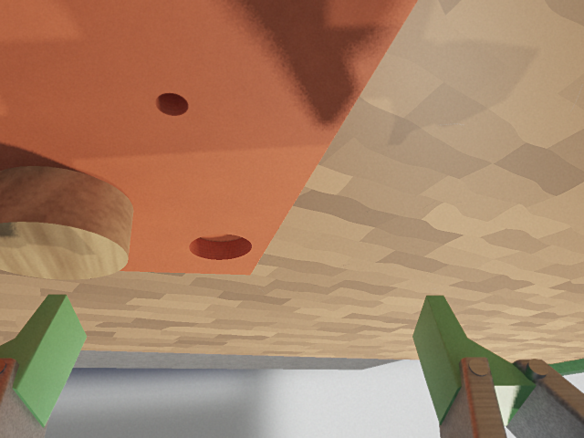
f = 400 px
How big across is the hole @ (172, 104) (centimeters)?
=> 0.9
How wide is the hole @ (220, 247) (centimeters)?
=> 3.0
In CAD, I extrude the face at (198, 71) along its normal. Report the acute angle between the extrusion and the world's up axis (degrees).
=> 0
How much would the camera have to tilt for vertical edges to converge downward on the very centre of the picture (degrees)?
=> 62
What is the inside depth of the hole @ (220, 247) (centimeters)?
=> 1.0
